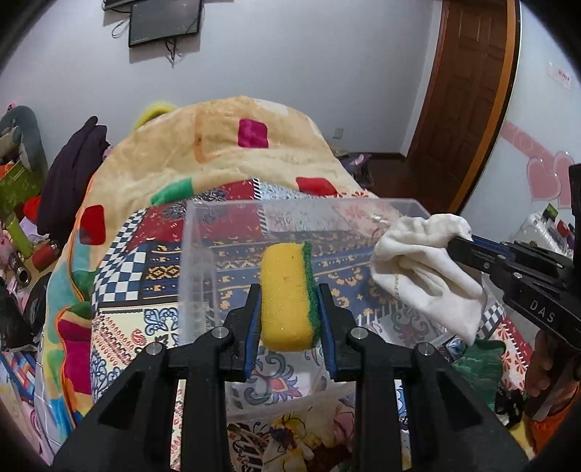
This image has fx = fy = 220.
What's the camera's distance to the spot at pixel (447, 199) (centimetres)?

About 160.9 centimetres from the camera.

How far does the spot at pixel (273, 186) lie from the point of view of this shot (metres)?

About 0.403 metres.

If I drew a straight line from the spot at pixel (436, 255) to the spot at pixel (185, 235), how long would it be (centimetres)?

Estimated: 18.4 centimetres.

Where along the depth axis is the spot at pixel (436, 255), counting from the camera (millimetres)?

Somewhere near 142 millimetres.

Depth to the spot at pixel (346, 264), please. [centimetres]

It's 25.1 centimetres away.

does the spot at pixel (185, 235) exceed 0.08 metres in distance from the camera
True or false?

True.

